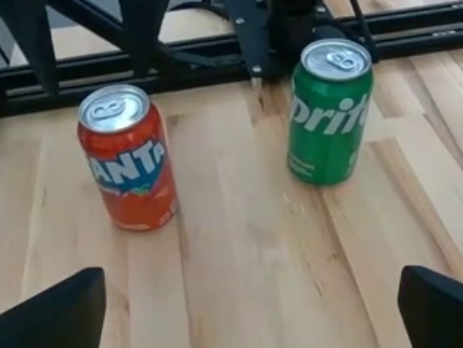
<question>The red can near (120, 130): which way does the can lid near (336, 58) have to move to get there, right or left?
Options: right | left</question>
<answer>left</answer>
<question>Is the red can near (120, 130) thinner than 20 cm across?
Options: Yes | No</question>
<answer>Yes</answer>
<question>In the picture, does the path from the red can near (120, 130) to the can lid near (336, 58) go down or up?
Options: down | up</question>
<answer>up</answer>
